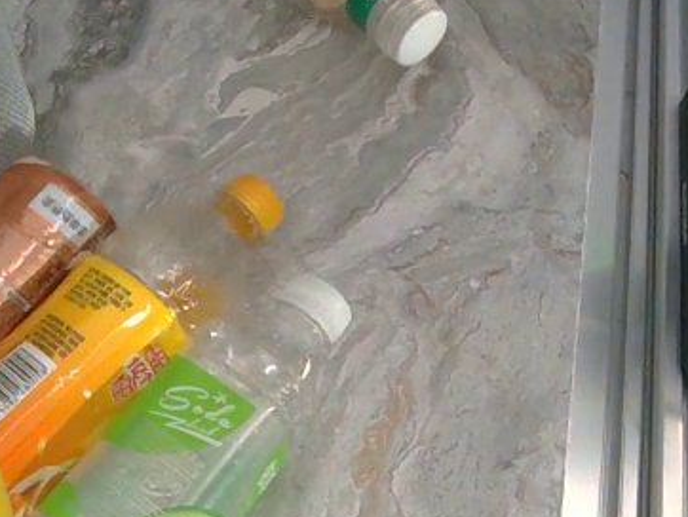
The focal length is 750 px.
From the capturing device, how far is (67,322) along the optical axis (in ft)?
0.953

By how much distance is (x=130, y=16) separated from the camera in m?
0.473

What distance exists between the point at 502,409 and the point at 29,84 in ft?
1.062

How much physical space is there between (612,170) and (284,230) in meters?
0.197

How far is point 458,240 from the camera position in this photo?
0.392 metres

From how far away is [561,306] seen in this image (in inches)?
14.70

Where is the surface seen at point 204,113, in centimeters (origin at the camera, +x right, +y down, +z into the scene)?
(-8.1, -8.5, 43.1)

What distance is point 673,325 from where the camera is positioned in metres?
0.374

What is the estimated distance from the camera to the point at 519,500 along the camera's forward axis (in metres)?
0.322

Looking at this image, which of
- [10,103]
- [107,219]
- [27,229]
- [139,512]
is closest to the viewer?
[139,512]

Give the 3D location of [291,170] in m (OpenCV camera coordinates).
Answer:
(-0.029, -0.049, 0.412)

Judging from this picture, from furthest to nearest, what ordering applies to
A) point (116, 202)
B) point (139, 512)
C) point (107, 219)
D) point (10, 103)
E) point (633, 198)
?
point (633, 198)
point (116, 202)
point (10, 103)
point (107, 219)
point (139, 512)

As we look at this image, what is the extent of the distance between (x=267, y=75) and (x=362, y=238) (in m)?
0.130

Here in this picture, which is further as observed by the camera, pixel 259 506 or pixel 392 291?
pixel 392 291

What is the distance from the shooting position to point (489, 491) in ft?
1.060

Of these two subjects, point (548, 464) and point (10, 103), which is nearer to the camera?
point (548, 464)

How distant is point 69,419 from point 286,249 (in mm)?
141

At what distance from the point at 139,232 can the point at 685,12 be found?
1.314ft

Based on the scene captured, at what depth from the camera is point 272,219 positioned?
1.151 ft

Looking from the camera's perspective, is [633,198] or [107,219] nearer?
[107,219]

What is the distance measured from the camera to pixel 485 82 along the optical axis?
45.6cm

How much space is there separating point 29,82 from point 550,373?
1.101 feet

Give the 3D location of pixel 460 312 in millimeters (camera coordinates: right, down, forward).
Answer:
(58, 26, 369)
